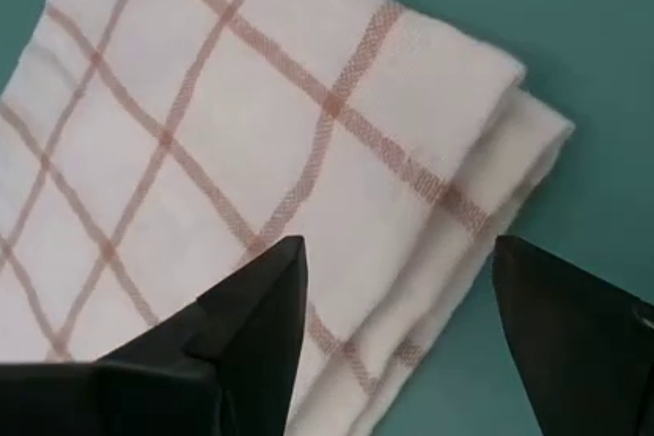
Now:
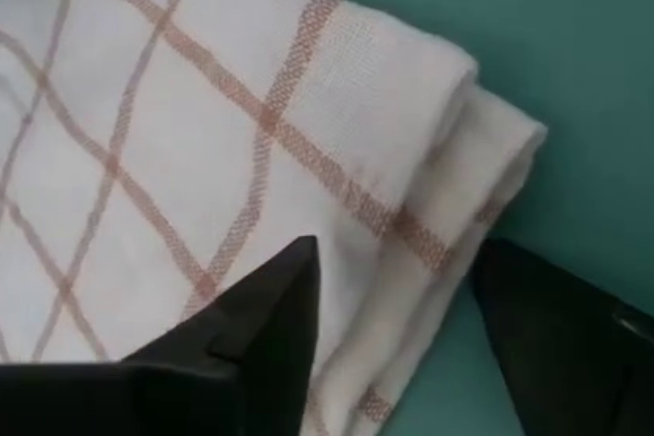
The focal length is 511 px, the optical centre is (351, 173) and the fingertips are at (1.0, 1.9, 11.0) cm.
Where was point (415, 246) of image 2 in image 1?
[459, 215]
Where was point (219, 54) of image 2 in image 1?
[285, 46]
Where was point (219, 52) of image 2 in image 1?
[285, 44]
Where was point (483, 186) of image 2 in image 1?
[519, 168]
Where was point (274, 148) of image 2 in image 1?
[336, 129]
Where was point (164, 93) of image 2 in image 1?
[228, 77]
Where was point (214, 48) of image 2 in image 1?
[281, 40]
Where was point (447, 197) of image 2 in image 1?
[488, 176]
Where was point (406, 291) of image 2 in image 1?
[447, 253]
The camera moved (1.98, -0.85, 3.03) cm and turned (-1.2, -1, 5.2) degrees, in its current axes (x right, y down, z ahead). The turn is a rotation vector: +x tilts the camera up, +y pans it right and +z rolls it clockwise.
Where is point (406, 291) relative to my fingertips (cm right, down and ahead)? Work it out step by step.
Same point in image 1: (447, 253)
Lens distortion: small
Corrected for the turn = (447, 253) rotated by (1.2, 1, -5.2) degrees = (462, 233)
Shift in y = 233 - 291 = -58 px
Pixels from centre = 233 - 173 = 60 px
Depth = (focal length * move down - pixels from centre * move ahead) / shift = (511 * (-0.85) - 60 * 3.03) / (-58) = (-434.35 - 181.8) / (-58) = -616.15 / (-58) = 10.6 cm
Right of the camera = (x - centre x) * depth / focal length = (406 - 351) * 10.6 / 511 = 1.1 cm
Down from the camera = (y - centre y) * depth / focal length = (291 - 173) * 10.6 / 511 = 2.4 cm
Offset = (right, down, depth) - fingertips = (1.1, 2.4, 10.6) - (1.0, 1.9, 11.0) = (0.1, 0.5, -0.4) cm
Between the fingers? yes
